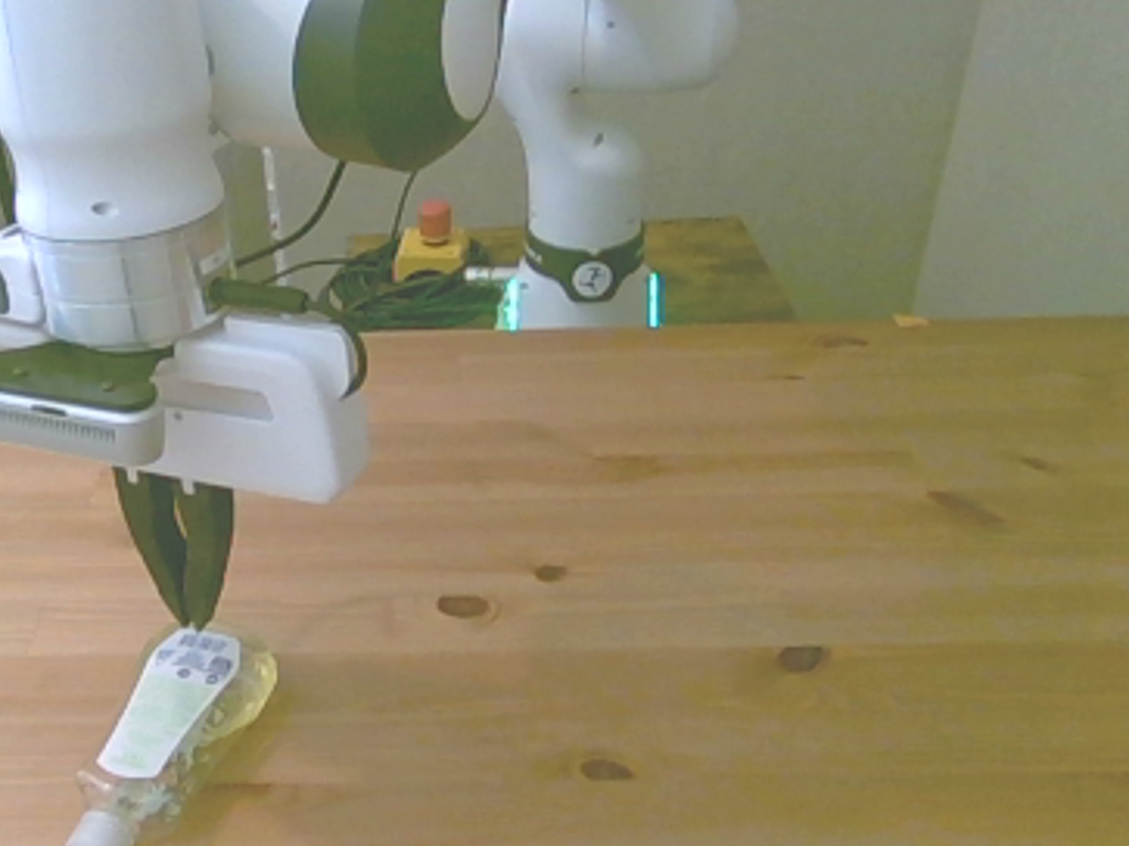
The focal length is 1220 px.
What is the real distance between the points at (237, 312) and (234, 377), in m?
0.028
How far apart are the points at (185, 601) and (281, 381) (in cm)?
16.0
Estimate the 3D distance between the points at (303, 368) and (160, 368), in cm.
7.3
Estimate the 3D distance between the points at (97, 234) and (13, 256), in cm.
5.0
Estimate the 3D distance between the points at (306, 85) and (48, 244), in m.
0.121
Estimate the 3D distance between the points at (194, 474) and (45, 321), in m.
0.099
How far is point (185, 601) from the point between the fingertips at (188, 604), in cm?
1.8
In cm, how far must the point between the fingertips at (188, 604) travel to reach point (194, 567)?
3.6
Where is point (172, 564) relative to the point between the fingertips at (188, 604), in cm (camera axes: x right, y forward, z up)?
-0.3, -2.7, 2.4
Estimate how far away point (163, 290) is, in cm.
49.8
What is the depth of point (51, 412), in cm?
57.3
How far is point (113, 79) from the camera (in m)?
0.453
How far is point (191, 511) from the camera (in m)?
0.577
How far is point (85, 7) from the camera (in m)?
0.440
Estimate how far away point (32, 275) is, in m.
0.504
